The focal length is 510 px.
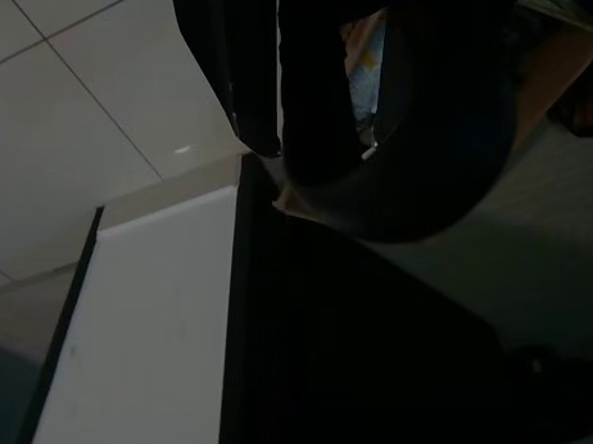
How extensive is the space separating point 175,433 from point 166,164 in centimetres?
46.0

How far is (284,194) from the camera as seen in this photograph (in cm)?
74.2

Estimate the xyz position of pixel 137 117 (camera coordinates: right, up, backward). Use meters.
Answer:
(-0.256, 0.169, -0.796)

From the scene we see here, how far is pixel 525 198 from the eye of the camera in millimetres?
922

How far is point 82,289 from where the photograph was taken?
2.655 ft

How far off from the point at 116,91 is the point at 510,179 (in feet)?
2.226

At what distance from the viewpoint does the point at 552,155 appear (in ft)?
2.813

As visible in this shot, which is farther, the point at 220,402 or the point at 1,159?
the point at 1,159

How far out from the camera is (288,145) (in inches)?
2.88

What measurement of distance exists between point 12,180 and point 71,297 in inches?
9.74

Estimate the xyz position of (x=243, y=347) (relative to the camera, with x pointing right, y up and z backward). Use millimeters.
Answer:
(-64, -151, -604)

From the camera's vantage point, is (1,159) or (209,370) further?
(1,159)

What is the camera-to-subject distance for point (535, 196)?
3.021 feet

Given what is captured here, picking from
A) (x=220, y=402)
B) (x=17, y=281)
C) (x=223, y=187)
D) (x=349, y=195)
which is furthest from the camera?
(x=17, y=281)

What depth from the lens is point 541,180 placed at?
0.893 m

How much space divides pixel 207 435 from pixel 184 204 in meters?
0.400

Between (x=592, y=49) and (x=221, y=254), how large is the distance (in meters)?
0.536

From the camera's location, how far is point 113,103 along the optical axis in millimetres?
775

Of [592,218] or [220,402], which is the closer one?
[220,402]

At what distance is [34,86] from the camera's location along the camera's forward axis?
2.449 ft

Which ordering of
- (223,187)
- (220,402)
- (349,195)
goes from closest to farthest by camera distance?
(349,195), (220,402), (223,187)

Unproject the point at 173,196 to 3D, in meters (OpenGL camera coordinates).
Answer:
(-0.211, 0.043, -0.854)

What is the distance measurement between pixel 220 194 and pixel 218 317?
236 mm
